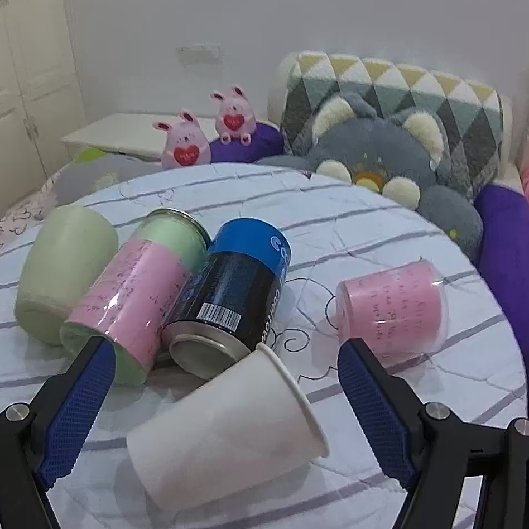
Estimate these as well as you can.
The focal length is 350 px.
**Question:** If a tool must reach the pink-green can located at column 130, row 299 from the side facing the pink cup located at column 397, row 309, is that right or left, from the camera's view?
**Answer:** Right

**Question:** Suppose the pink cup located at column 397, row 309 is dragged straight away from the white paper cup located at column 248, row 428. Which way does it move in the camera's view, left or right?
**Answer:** Right

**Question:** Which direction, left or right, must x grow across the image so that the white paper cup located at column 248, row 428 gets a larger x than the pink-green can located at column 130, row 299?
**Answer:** Right

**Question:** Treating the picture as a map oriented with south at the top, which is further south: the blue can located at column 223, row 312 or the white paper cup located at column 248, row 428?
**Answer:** The blue can

